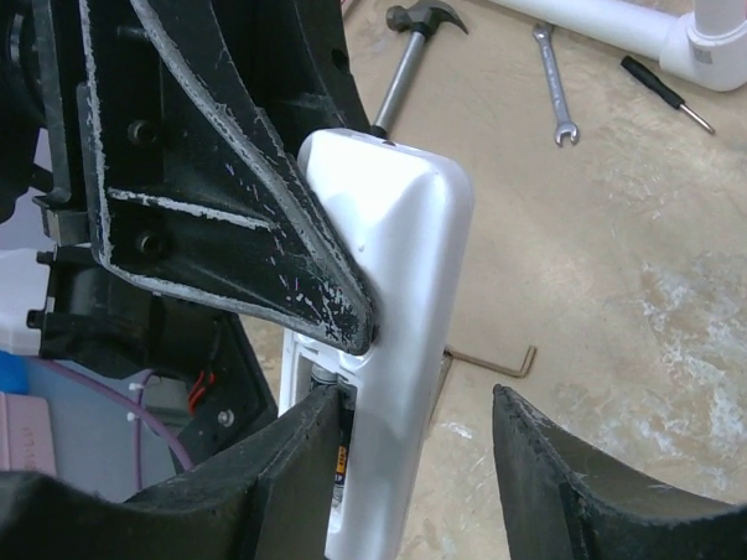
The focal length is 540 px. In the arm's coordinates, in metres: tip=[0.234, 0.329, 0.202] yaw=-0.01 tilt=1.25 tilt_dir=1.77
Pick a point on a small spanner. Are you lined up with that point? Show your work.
Small spanner: pixel (543, 30)
Where the gripper would land if lowered straight down: (416, 399)
Offset right in the image ≈ 0.002 m
Offset up in the image ≈ 0.296 m
Image right, in the arm's axes = (cos(yaw), sin(yaw)) = (cos(-0.01), sin(-0.01)) = (1.000, -0.010)
Image up, in the arm's axes = (-sin(yaw), cos(yaw)) = (0.010, 1.000)
Move = offset right × image right + offset up × image up = 0.002 × (1.000, -0.010) + 0.296 × (0.010, 1.000) = (0.005, 0.296) m
Target = tip + move = (0.234, 0.329) + (0.005, 0.296) = (0.239, 0.625) m
Length of the move = √(0.005² + 0.296²) = 0.296 m
Lined up (within 0.02 m)? 0.296 ≥ 0.02, so no
